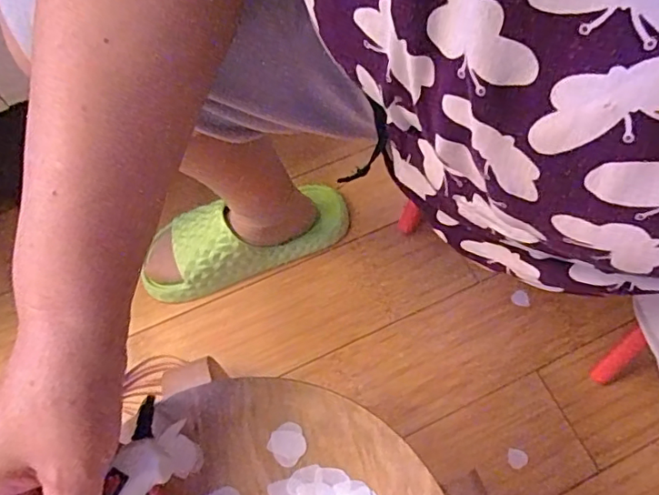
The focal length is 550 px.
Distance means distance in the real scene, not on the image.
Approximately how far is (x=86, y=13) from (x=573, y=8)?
0.206m

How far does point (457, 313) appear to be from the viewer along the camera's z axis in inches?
27.03

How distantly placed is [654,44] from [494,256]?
212 mm

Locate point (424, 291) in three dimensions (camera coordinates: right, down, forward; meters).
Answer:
(0.122, 0.057, 0.704)

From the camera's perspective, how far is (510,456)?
0.606 metres

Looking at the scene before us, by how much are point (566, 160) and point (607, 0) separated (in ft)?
0.170

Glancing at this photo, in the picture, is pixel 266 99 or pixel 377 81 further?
pixel 266 99

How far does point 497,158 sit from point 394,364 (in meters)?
0.484

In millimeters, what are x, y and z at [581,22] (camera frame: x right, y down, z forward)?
(78, -69, 169)

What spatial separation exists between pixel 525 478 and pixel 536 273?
36.1 centimetres

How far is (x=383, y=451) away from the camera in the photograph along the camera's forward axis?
332 millimetres

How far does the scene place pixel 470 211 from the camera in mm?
309

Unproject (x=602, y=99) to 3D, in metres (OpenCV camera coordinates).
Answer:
(0.086, -0.046, 0.172)

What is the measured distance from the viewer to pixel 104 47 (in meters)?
0.258

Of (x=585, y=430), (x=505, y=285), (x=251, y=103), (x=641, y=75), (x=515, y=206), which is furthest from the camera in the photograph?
(x=505, y=285)

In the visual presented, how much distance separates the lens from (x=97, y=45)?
257 millimetres

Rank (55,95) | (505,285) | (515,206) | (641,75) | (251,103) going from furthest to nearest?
1. (505,285)
2. (251,103)
3. (55,95)
4. (515,206)
5. (641,75)

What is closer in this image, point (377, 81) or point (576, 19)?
point (576, 19)

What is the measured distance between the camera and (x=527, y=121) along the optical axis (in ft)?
0.634

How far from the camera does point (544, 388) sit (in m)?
0.638

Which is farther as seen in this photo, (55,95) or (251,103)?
(251,103)

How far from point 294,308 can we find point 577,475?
0.379 meters

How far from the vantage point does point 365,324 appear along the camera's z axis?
2.254ft
